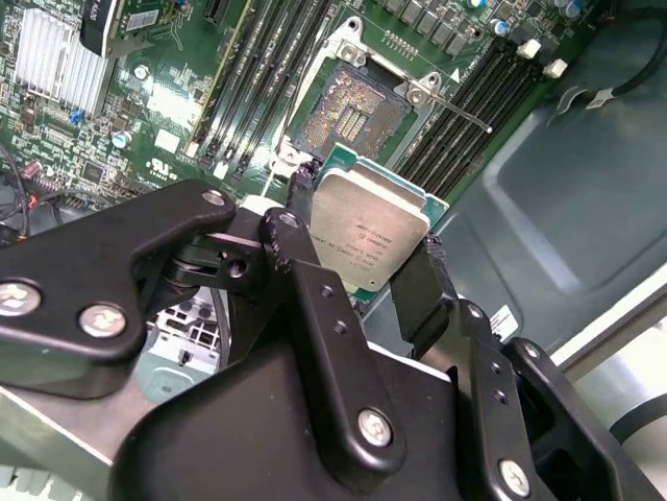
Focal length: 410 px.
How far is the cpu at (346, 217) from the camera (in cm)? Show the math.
True span ≈ 4.2 cm
Opposite edges: (312, 196), (409, 255)
Span in pixels = √((409 − 312)² + (255 − 196)²) = 114 px
Depth = focal length × true span ÷ span in pixels = 410 × 4.2 ÷ 114 = 15.1 cm
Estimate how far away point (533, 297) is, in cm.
19.1
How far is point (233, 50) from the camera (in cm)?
22.9
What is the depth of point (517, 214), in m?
0.23
